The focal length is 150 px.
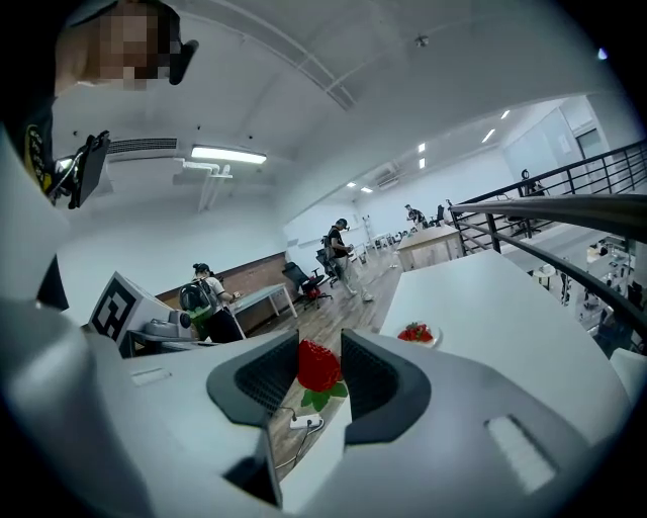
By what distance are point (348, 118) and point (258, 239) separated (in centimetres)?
321.4

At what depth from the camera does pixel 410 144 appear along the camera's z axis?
1961 mm

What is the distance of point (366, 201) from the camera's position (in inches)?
249.68

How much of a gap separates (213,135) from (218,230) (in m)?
1.818

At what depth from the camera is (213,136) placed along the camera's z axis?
1713 millimetres

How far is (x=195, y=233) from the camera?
2.439 m

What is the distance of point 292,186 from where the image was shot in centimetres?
344.0

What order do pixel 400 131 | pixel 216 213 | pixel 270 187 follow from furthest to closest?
pixel 270 187 > pixel 216 213 > pixel 400 131

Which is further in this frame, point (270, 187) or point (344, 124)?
point (270, 187)

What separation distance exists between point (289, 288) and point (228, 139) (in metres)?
3.535

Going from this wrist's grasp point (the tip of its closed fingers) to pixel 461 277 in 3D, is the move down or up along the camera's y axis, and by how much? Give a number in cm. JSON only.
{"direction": "down", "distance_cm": 5.0}

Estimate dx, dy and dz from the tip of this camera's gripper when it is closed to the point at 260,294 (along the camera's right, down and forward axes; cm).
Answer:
(-116.1, 67.4, 254.2)

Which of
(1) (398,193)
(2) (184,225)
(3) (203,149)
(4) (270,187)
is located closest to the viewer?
(3) (203,149)

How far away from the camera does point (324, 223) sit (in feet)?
17.530

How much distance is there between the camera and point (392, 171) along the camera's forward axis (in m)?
5.374

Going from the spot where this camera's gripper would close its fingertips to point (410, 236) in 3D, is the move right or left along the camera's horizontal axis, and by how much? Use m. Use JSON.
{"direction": "right", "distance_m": 1.533}

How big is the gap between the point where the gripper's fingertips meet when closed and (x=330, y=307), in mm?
2979

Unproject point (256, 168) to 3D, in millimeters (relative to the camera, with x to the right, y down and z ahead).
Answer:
(-1405, -1819, 2782)

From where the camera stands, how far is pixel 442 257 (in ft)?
9.347

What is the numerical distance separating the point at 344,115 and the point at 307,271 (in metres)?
3.779

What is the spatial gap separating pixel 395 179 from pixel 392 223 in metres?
1.810

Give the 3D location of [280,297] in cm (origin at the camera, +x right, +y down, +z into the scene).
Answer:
(-107.7, 106.1, 365.9)

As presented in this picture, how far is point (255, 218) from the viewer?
11.605 feet

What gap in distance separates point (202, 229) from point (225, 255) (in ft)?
2.350

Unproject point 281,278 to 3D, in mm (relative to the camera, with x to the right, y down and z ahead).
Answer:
(-1090, 601, 3845)

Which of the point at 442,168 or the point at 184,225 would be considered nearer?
the point at 184,225

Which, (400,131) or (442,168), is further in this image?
(442,168)
